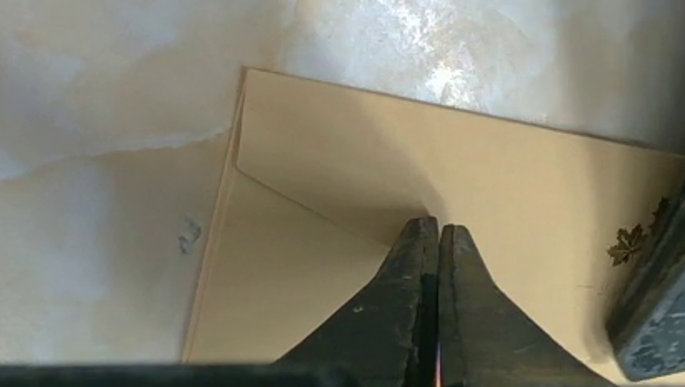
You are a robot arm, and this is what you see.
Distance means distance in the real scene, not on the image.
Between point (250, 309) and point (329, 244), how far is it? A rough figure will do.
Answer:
I get 19 millimeters.
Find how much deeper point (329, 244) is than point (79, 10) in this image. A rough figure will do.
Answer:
Close to 32 millimeters.
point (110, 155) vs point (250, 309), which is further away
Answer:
Point (250, 309) is farther.
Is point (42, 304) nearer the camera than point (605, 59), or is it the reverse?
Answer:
Should be point (42, 304).
